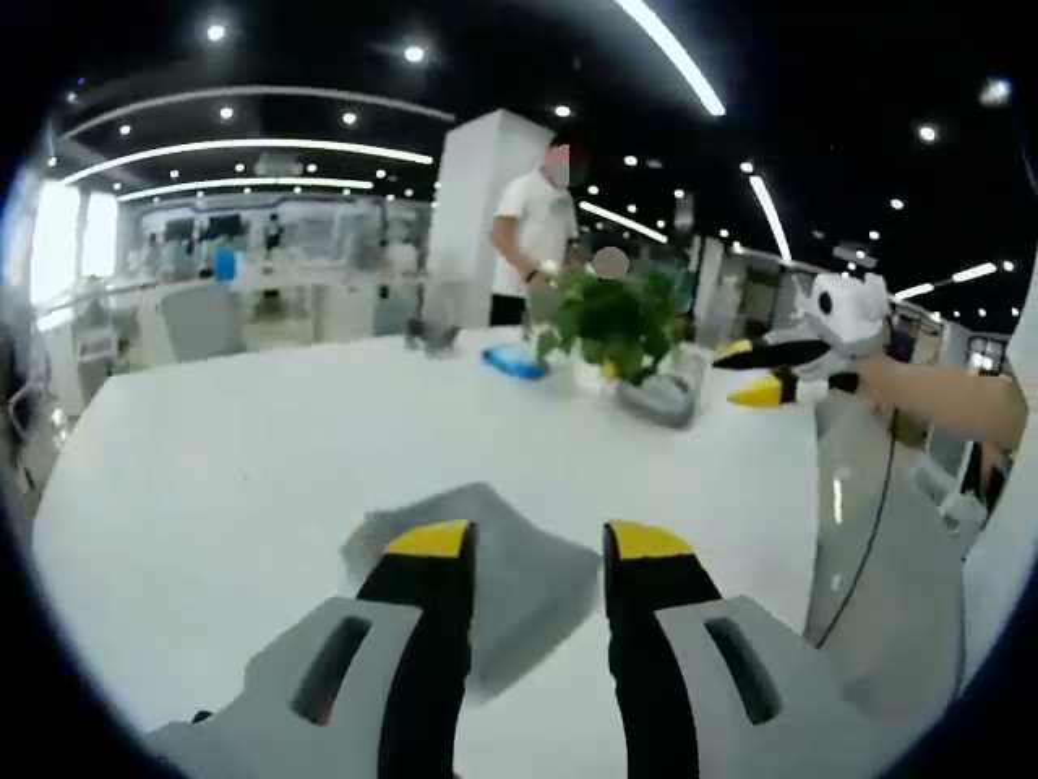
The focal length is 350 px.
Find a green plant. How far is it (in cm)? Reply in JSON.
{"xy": [621, 323], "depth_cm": 67.0}
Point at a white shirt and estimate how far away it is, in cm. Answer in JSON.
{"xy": [542, 206], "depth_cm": 144.9}
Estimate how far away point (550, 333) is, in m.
0.722
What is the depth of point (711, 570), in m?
0.315
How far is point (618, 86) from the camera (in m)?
2.240
